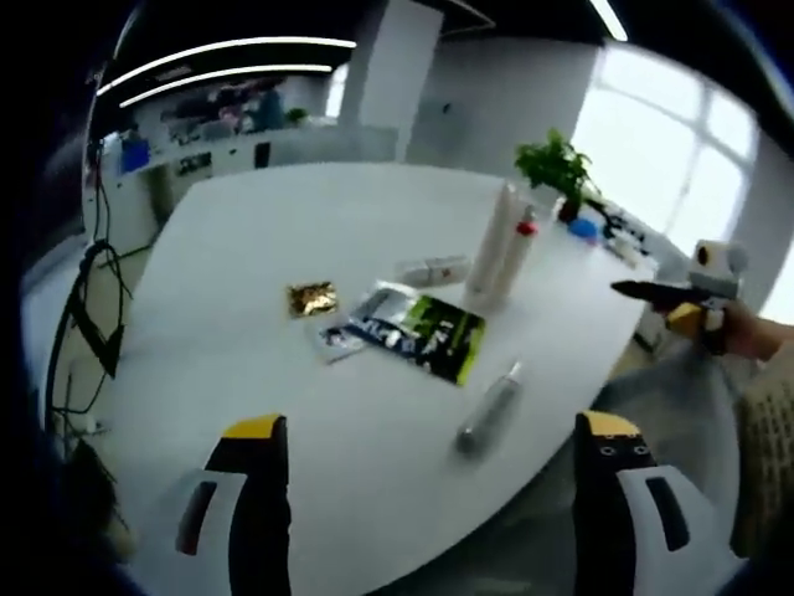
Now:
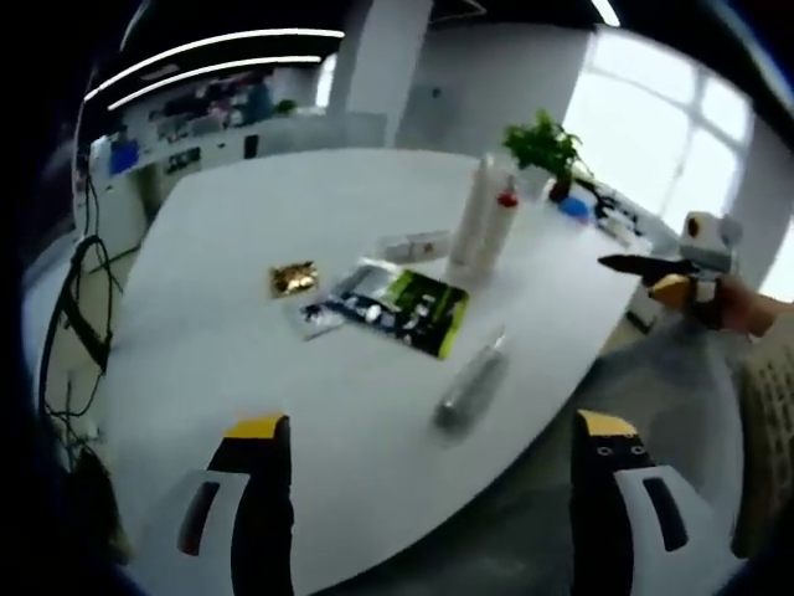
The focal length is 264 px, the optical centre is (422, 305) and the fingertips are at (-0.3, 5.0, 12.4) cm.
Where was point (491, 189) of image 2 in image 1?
[511, 218]
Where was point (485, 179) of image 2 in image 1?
[506, 209]
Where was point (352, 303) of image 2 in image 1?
[372, 327]
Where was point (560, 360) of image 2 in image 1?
[571, 387]
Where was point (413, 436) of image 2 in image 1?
[430, 462]
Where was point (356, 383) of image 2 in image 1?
[377, 408]
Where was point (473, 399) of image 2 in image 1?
[490, 428]
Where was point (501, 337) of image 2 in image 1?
[516, 365]
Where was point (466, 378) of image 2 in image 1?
[483, 406]
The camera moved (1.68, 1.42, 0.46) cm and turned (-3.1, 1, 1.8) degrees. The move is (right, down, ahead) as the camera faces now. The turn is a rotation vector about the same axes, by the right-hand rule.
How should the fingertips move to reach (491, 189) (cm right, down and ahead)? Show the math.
Match in image 1: (511, 218)
Lens distortion: small
Corrected for the turn = (511, 218) rotated by (3.1, -1, -1.8) degrees = (505, 200)
Parallax in x = 505 - 491 = 14 px
Pixels from centre = 505 - 422 = 83 px
Depth = (focal length × move right - pixels from centre × move ahead) / parallax = (264 × 1.68 - 83 × 0.46) / 14 = (443.52 - 38.18) / 14 = 405.34 / 14 = 29.0 cm
Right of the camera ≈ 8.4 cm
Down from the camera ≈ -14.0 cm
From the fingertips = (right, down, depth) - fingertips = (8.4, -14.0, 29.0) - (-0.3, 5.0, 12.4) = (8.7, -19.0, 16.6) cm
Would closing now pinch that exact spot? no
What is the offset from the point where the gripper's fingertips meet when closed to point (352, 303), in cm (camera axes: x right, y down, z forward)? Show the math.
Match in image 1: (372, 327)
Lens distortion: small
Corrected for the turn = (372, 327) rotated by (3.1, -1, -1.8) degrees = (368, 314)
Parallax in x = 368 - 352 = 16 px
Pixels from centre = 368 - 422 = -54 px
Depth = (focal length × move right - pixels from centre × move ahead) / parallax = (264 × 1.68 - (-54) × 0.46) / 16 = (443.52 - (-24.84)) / 16 = 468.36 / 16 = 29.3 cm
Right of the camera = (x - centre x) × depth / focal length = (352 - 422) × 29.3 / 264 = -7.8 cm
Down from the camera = (y - centre y) × depth / focal length = (303 - 305) × 29.3 / 264 = -0.2 cm
From the fingertips = (right, down, depth) - fingertips = (-7.8, -0.2, 29.3) - (-0.3, 5.0, 12.4) = (-7.5, -5.2, 16.9) cm
Would closing now pinch that exact spot? no
